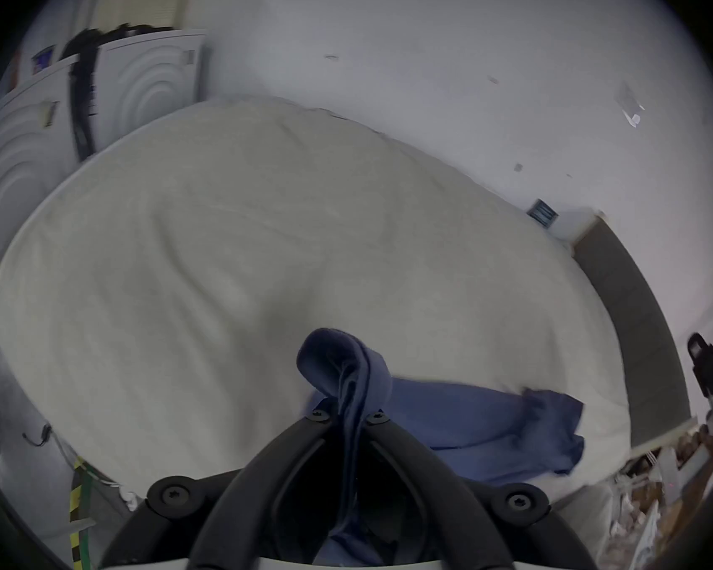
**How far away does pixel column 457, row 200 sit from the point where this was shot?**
65.8 centimeters

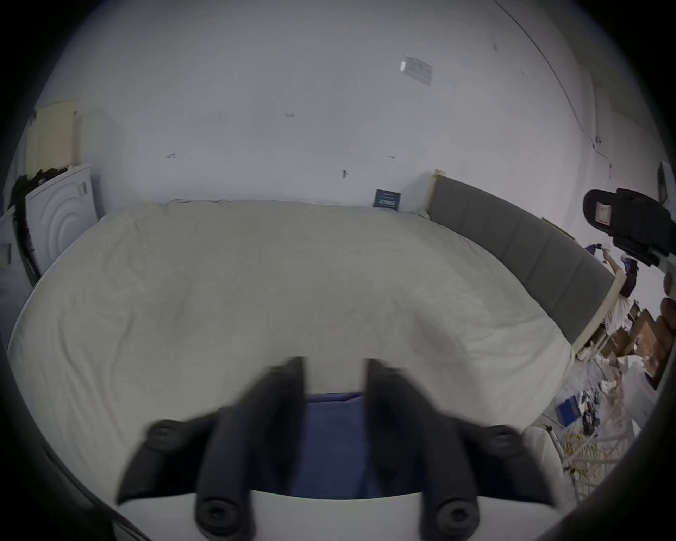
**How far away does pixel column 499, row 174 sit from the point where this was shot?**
128.4 centimeters

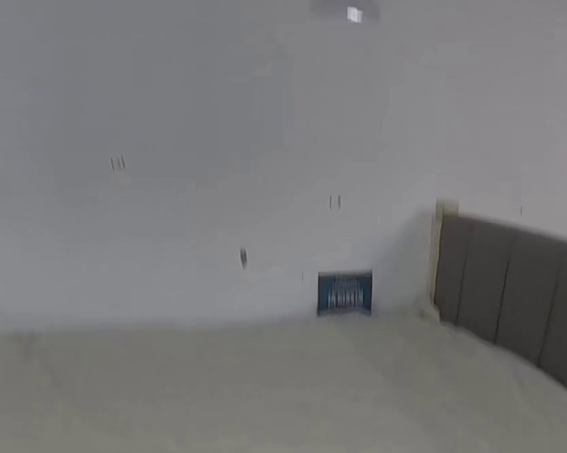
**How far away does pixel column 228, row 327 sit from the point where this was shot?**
102.1 centimeters

